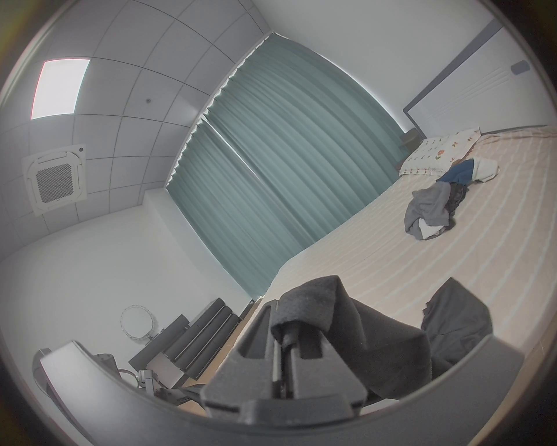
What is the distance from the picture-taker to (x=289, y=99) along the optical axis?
1491 mm

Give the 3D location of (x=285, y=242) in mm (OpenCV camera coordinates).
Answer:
(110, 264, 2072)

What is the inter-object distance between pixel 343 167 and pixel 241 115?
1.491 meters

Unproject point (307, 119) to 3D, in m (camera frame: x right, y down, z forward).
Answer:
(0.344, -1.202, 1.507)

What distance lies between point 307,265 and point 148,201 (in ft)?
9.775

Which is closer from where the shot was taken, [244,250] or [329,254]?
[329,254]

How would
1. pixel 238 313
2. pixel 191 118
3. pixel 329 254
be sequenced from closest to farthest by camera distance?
1. pixel 329 254
2. pixel 191 118
3. pixel 238 313

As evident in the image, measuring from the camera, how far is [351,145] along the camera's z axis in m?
1.447

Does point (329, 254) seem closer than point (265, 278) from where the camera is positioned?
Yes

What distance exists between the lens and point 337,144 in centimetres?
149.2

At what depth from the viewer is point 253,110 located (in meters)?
1.662

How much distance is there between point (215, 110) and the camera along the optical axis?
182.2cm

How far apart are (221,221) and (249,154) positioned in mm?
1148

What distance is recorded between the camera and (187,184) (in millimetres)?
2408

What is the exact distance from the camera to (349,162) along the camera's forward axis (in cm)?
151.0

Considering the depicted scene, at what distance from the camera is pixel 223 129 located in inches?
73.99

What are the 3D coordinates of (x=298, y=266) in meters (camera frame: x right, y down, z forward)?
(0.185, 0.392, 1.321)

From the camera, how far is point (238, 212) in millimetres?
2198

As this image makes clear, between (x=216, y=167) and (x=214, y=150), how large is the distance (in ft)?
0.848

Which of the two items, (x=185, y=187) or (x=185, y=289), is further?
(x=185, y=187)

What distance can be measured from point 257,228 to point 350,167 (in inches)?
57.81

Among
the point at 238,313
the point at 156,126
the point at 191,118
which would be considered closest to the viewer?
the point at 156,126

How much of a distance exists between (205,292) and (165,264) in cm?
82.1
